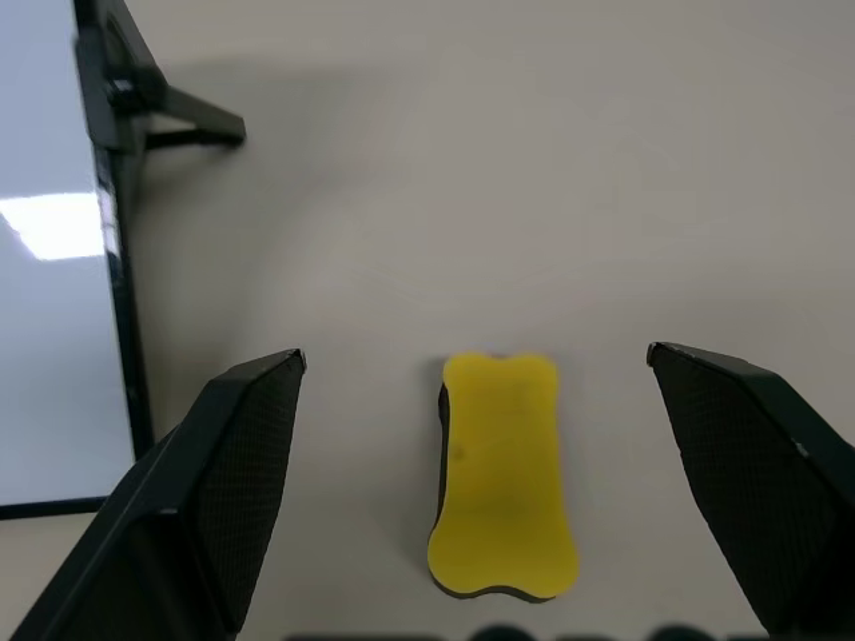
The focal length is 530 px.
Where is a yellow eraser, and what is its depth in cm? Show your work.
Position in the image: (502, 474)
Edge pixels: (502, 592), (508, 357)
Size in the image = sqrt((508 - 502)**2 + (592 - 357)**2) = 235 px
True size ~ 6.9 cm
Depth = focal length * true size / size in the image = 530 * 6.9 / 235 = 15.6 cm
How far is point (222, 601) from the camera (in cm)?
6.5
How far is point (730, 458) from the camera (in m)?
0.08
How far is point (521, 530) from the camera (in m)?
0.15
